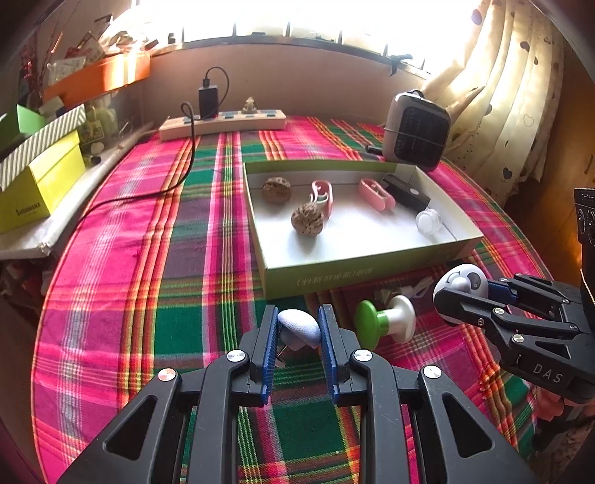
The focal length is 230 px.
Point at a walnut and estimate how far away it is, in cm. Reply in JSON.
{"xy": [306, 217], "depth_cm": 18.7}
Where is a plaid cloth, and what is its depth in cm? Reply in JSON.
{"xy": [156, 285], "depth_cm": 15.7}
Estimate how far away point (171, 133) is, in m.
0.348
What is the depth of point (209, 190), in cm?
24.4
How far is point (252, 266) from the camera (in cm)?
18.1
